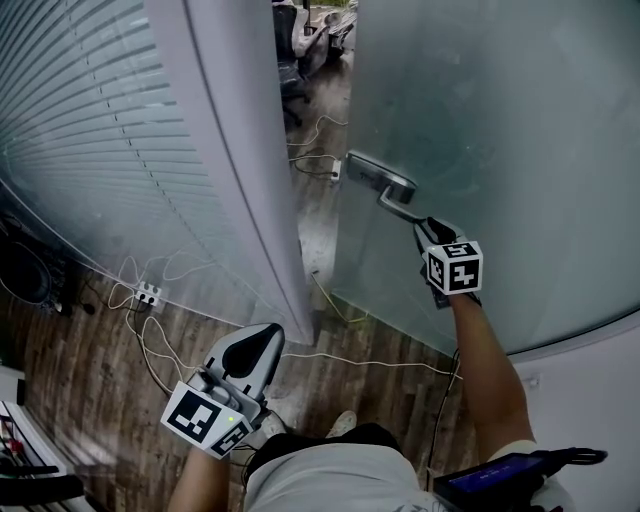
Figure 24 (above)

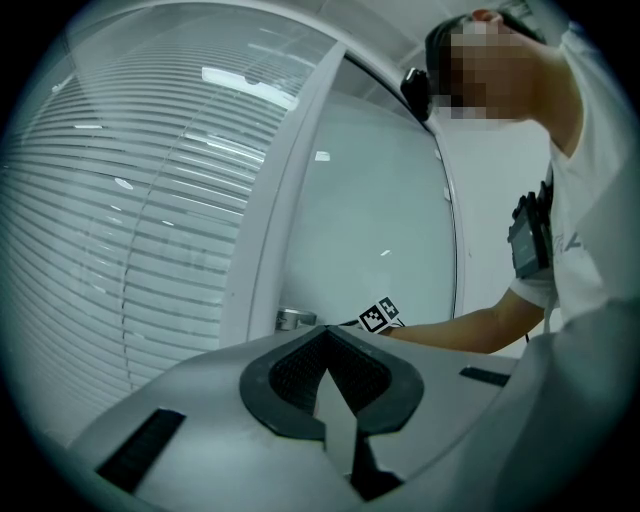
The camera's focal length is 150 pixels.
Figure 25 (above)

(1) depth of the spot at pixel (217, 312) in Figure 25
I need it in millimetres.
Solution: 169 mm
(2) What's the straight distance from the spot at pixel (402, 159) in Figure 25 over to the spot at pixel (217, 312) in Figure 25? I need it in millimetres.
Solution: 777 mm
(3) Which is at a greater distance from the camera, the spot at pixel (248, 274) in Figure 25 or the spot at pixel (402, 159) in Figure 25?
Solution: The spot at pixel (402, 159) in Figure 25
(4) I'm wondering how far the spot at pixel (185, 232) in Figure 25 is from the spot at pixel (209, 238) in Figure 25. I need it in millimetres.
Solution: 35 mm
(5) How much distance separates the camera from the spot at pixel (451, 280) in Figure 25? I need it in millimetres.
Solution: 650 mm
